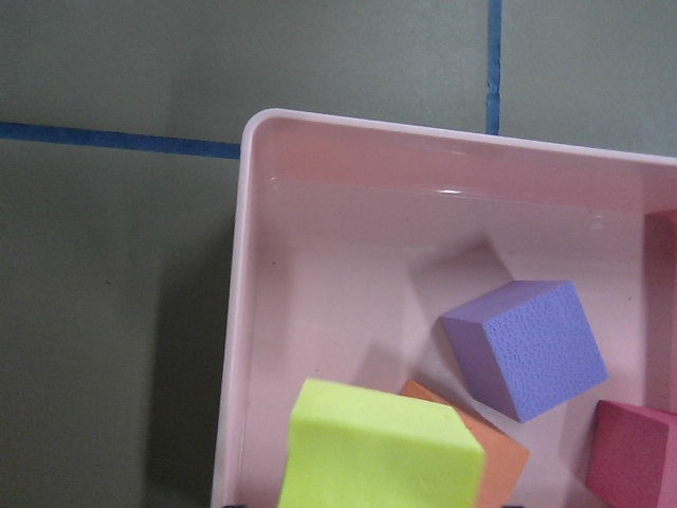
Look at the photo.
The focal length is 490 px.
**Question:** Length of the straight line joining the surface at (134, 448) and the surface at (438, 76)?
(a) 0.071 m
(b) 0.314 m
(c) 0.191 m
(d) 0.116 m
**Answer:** (b)

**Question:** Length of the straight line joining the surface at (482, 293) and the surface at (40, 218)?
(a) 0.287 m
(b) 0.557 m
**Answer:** (a)

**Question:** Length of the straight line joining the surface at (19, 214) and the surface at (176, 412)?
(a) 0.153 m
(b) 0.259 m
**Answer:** (a)

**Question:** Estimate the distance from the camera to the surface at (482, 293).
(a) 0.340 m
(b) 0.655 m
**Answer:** (a)

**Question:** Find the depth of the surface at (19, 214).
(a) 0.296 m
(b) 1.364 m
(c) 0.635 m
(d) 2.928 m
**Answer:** (a)

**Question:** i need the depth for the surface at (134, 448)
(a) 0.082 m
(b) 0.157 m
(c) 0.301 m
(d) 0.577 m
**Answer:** (c)

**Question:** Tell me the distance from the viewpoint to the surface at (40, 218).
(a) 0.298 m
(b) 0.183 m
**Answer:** (a)

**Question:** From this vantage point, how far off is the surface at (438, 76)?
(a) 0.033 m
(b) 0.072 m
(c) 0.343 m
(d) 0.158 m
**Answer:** (c)

